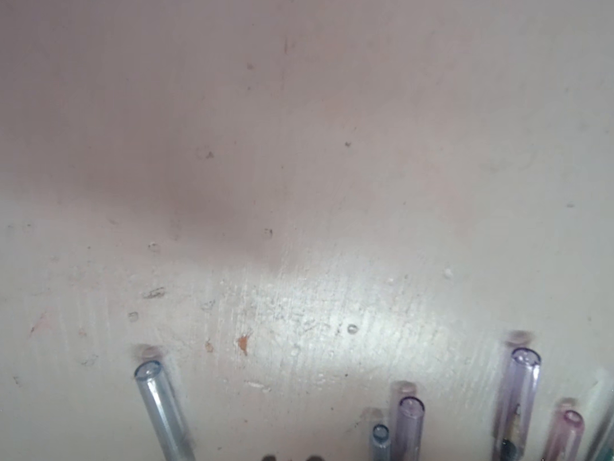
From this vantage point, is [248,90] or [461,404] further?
[461,404]

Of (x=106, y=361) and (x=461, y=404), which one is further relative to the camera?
(x=461, y=404)

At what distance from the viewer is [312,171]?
117 millimetres

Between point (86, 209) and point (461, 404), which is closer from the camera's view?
point (86, 209)

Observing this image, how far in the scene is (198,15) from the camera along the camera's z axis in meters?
0.10

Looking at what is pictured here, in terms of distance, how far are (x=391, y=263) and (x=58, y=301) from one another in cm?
11.3

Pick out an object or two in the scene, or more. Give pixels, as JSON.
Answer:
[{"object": "loose clear cap", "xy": [163, 415]}]

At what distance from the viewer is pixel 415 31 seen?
10.8cm

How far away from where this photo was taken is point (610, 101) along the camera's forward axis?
119 mm

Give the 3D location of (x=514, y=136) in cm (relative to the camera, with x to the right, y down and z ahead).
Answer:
(6.1, -2.5, 11.9)

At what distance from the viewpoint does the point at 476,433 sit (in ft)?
0.53

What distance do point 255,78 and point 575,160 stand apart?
9.9cm

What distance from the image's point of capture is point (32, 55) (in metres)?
0.10

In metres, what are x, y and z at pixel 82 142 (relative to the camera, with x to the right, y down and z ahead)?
(-0.064, -0.023, 0.109)

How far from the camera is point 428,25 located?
10.8 cm

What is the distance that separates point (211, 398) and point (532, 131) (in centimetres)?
13.8

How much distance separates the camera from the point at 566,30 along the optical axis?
11.1 centimetres

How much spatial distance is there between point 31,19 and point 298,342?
0.384 feet
